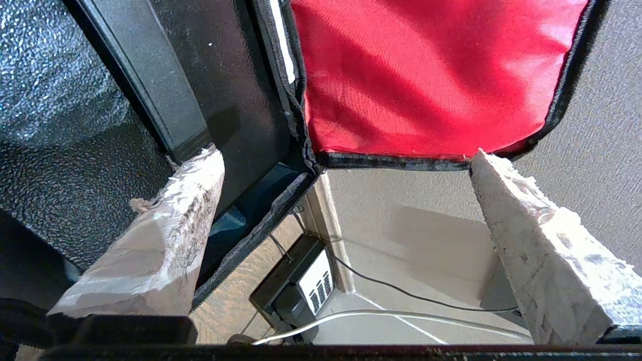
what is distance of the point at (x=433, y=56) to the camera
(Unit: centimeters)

The depth is 21.6cm.

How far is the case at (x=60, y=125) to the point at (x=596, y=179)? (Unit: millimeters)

About 349mm.

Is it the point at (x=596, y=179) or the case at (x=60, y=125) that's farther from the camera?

The point at (x=596, y=179) is farther.

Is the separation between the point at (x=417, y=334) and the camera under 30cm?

no

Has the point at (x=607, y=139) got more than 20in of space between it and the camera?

no

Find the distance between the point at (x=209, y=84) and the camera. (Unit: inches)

Estimated at 7.7in.

